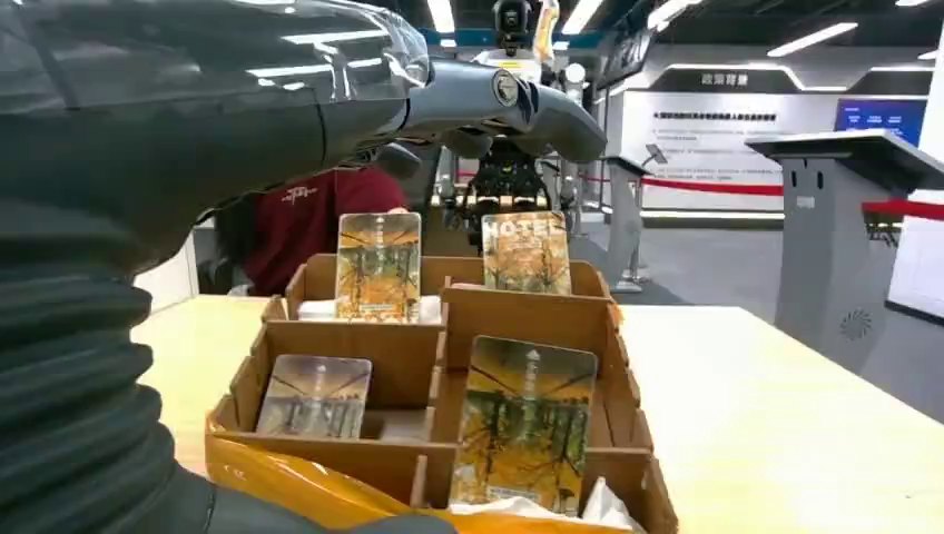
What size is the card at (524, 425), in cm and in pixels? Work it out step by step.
Physical size ≈ 6.3 cm
Endpoints: (515, 495), (536, 345)
Size in pixels = sqrt((536 - 515)^2 + (495 - 345)^2) = 151 px
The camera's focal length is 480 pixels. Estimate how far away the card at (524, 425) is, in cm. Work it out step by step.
Depth = focal length * physical size / size in pixels = 480 * 6.3 / 151 = 20.0 cm
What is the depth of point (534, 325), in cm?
29.5
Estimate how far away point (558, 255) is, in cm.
32.8
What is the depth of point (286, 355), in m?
0.266
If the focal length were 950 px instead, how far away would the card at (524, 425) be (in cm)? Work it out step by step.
Depth = focal length * physical size / size in pixels = 950 * 6.3 / 151 = 39.6 cm
